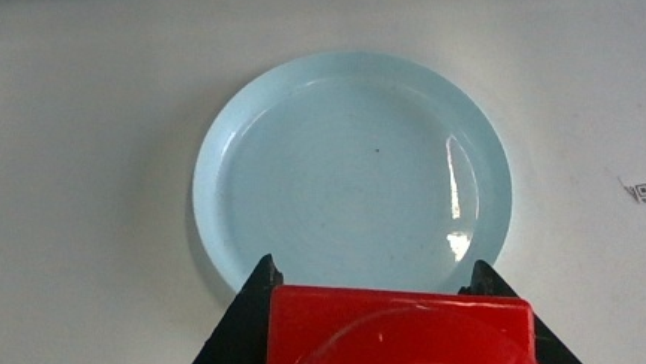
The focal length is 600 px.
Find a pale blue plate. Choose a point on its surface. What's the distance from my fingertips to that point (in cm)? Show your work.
Where the fingertips would meet: pixel (373, 276), depth ≈ 10.1 cm
Pale blue plate: pixel (352, 168), depth ≈ 36.6 cm
Ahead = object depth - fingertip depth = 36.6 - 10.1 = 26.5 cm
Right of the fingertips ≈ 1.1 cm
Down from the fingertips ≈ -0.7 cm
Straight-line distance = √(ahead² + right² + down²) = √(26.5² + 1.1² + (-0.7)²) = 26.5 cm
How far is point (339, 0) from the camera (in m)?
0.443
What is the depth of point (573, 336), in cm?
31.5
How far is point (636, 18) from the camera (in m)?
0.432
